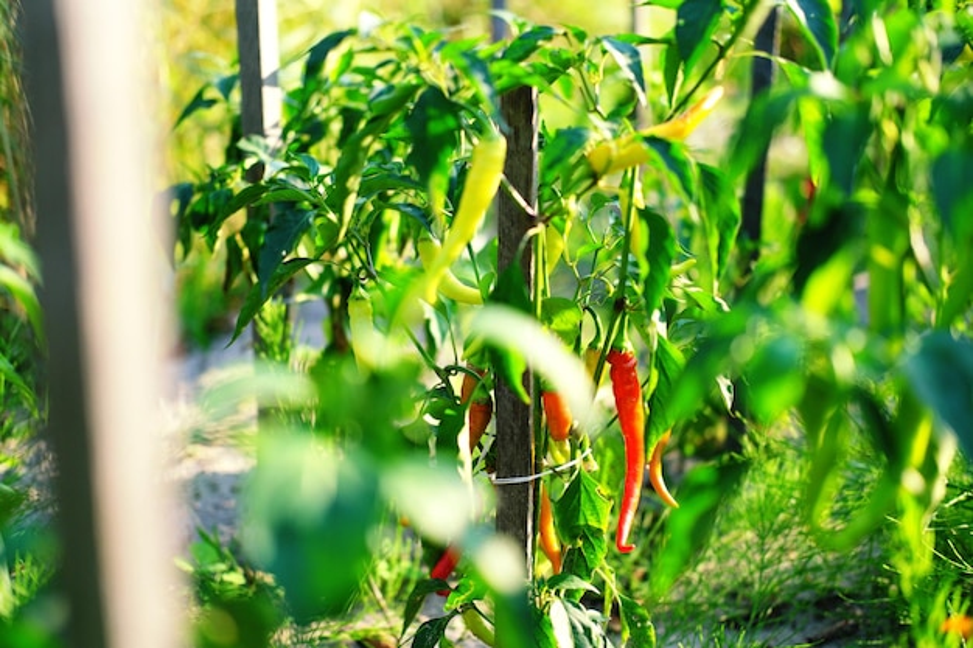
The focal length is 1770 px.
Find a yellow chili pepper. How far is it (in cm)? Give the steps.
Position in the image: (470, 205)
Edges: (428, 300), (501, 135)
Span in the image = sqrt((501 - 428)^2 + (300 - 135)^2) = 180 px
Real span ≈ 13.7 cm
Distance from the camera = focal length * real span / span in the image = 1770 * 13.7 / 180 = 134.7 cm
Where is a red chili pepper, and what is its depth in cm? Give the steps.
Position in the image: (630, 435)
Edges: (627, 350), (631, 549)
Span in the image = sqrt((631 - 627)^2 + (549 - 350)^2) = 199 px
Real span ≈ 17.4 cm
Distance from the camera = focal length * real span / span in the image = 1770 * 17.4 / 199 = 154.8 cm
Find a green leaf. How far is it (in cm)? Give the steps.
Position in the image: (311, 521)
Edges: (300, 434), (322, 614)
Span in the image = sqrt((322 - 300)^2 + (614 - 434)^2) = 181 px
Real span ≈ 10.5 cm
Distance from the camera = focal length * real span / span in the image = 1770 * 10.5 / 181 = 102.7 cm
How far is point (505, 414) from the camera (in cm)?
154.4
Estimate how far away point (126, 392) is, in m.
1.059
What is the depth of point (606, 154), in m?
1.361
